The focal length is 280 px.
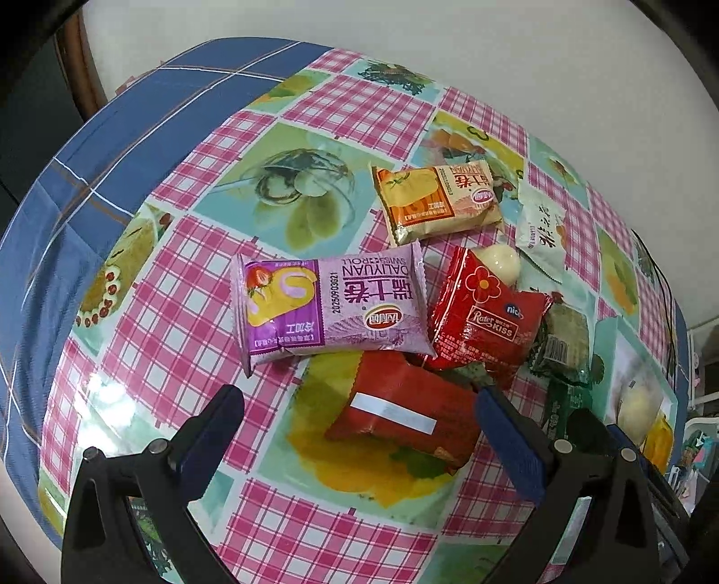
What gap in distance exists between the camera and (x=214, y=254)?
158 mm

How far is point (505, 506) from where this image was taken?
0.141 meters

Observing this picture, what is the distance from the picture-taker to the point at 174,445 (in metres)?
0.062

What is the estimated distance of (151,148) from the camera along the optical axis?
0.572 feet

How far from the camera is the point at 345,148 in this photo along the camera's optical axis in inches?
7.95

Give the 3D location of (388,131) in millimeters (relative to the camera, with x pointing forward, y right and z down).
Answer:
(216, 28, -163)

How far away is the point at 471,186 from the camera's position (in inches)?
6.65

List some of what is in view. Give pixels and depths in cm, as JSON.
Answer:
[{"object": "orange-beige packet", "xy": [436, 198], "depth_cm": 16.9}, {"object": "red flower packet", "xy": [485, 319], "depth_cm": 13.3}, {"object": "cream ball", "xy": [499, 263], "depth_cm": 15.4}, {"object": "white packet", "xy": [539, 229], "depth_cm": 19.2}, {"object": "purple roll packet", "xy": [333, 306], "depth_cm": 12.6}, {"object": "white strip", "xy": [403, 413], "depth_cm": 12.7}]

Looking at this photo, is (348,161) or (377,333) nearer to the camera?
(377,333)

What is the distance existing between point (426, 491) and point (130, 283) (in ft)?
0.771

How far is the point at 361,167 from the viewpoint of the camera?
19.8cm

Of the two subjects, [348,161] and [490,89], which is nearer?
[348,161]

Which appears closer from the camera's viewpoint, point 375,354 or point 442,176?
point 375,354

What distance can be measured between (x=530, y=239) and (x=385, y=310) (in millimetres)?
154

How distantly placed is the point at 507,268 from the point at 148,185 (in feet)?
0.914

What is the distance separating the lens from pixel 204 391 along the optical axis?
0.134 meters

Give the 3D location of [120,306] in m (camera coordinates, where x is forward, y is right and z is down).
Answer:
(0.135, -0.160, -0.002)

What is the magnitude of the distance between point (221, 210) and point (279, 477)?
0.174 meters
